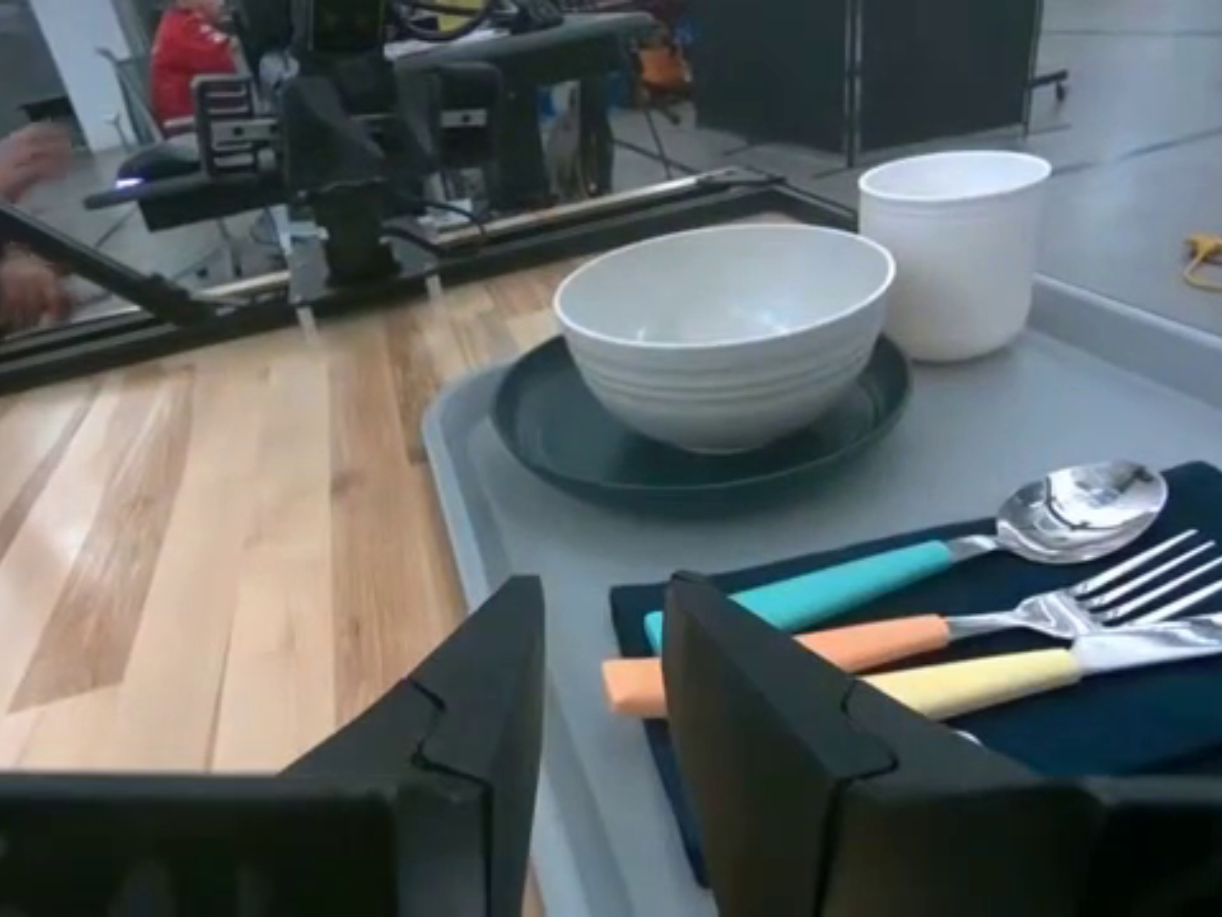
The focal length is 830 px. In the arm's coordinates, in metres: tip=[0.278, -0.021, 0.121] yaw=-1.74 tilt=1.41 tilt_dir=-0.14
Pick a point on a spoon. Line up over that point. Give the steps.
Spoon: at (1075, 513)
Where the gripper would land: below the picture
Gap right in the picture ≈ 0.171 m
Gap up in the picture ≈ 0.159 m
Picture right, in the arm's axes = (cos(yaw), sin(yaw)) = (cos(-1.74), sin(-1.74)) = (-0.168, -0.986)
Picture up, in the arm's axes = (-sin(yaw), cos(yaw)) = (0.986, -0.168)
Move = gap right × picture right + gap up × picture up = 0.171 × (-0.168, -0.986) + 0.159 × (0.986, -0.168) = (0.128, -0.195) m
New position = tip + move = (0.278, -0.021) + (0.128, -0.195) = (0.406, -0.216) m
Distance to move = √(0.128² + (-0.195)²) = 0.233 m
Lined up already (within 0.02 m)? 0.233 ≥ 0.02, so no
